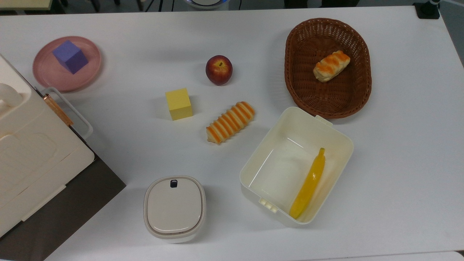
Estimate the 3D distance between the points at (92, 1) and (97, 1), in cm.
1.9
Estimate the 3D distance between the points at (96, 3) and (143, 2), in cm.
9.6
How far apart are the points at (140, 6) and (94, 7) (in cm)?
9.4
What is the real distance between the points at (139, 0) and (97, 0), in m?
0.09
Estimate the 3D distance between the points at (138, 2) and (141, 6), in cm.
1.6
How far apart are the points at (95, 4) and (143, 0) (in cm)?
9.9
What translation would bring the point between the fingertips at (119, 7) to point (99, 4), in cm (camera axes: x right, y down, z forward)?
-4.2, -0.4, -0.3
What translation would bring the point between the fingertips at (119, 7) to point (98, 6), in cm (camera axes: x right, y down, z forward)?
-4.1, 0.2, -1.0
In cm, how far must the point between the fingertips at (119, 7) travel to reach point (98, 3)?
4.3
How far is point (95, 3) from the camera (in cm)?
66.5
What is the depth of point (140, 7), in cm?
67.8
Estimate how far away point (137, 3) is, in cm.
66.6
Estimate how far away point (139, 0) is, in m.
0.66
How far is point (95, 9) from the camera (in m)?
0.68
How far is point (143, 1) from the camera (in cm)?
67.0
